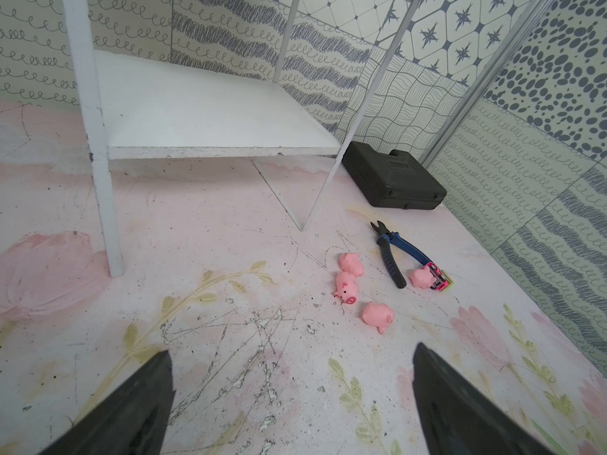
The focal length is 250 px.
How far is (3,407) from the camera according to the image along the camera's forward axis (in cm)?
19.4

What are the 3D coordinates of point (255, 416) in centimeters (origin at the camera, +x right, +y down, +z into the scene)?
(-4.8, 17.5, 25.5)

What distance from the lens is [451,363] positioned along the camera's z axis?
0.39 meters

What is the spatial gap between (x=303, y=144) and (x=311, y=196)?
0.768ft

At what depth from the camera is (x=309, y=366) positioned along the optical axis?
0.31 meters

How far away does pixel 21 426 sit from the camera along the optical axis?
0.19m

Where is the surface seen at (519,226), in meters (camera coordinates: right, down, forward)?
(0.565, -0.003, 0.693)

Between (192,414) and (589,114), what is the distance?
89.6 centimetres

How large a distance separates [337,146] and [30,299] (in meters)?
0.38

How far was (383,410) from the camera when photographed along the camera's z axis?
12.10 inches

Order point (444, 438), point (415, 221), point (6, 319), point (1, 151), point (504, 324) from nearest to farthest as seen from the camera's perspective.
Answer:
point (444, 438)
point (6, 319)
point (1, 151)
point (504, 324)
point (415, 221)

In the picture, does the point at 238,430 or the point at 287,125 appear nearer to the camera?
the point at 238,430

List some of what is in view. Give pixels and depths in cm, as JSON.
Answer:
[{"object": "black case", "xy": [393, 181], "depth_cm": 60.3}, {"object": "pliers", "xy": [389, 261], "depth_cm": 47.7}, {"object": "table", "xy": [211, 236], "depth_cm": 38.2}]

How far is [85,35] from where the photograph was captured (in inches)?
5.71

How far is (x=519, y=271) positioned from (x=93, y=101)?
0.90 m

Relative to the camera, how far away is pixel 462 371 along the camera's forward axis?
15.32 inches

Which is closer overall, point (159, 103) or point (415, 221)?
point (159, 103)

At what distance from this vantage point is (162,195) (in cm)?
39.8
